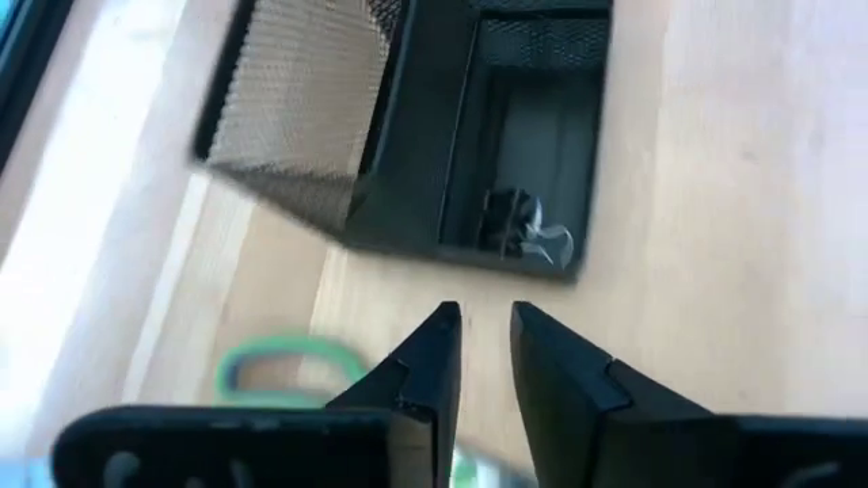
[request] would 4 centimetres of forward travel leave the gripper short of the black clip at <522, 235>
True or false?
[reply] true
[request] Distance of the green-handled scissors at <288, 366> from the gripper fingertips, in cm?
[reply] 12.6 centimetres
[request] Can you confirm the black clip at <522, 235> lies to the right of the end effector? True or false?
[reply] true
